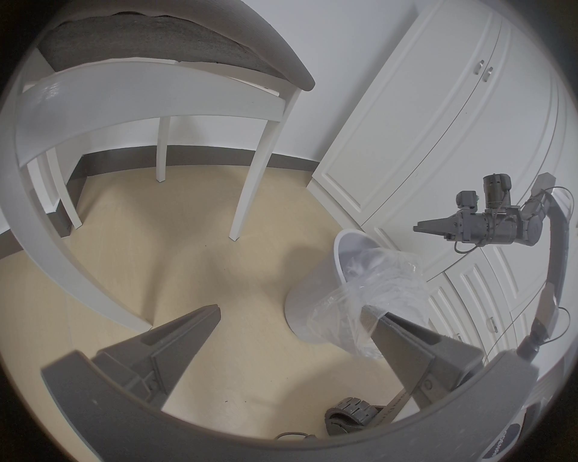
- range to the surface at column 157, row 170: 43.2cm
- lens-to-surface at column 310, row 170 distance: 115.2cm
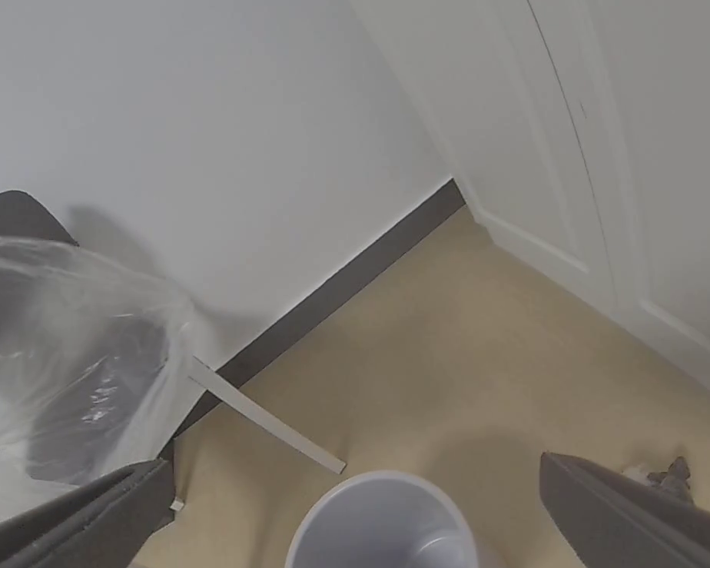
- range to the surface at column 551, row 202: 52.6cm
- lens-to-surface at column 474, row 141 distance: 60.4cm
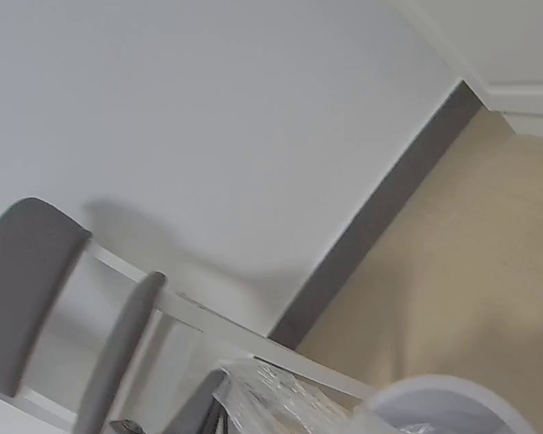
- range to the surface at column 386, row 164: 85.0cm
- lens-to-surface at column 225, row 269 distance: 90.3cm
